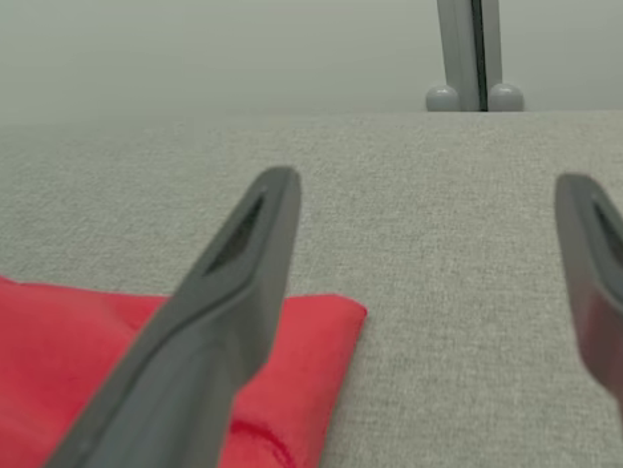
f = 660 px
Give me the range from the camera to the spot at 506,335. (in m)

0.252 m.

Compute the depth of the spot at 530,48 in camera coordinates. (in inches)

25.3 in.

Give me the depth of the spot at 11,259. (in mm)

374 mm.

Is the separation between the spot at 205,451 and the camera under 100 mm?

Yes.

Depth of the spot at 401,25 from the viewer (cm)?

67.3 cm.

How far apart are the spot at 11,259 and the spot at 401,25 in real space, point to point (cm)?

45.5 cm.

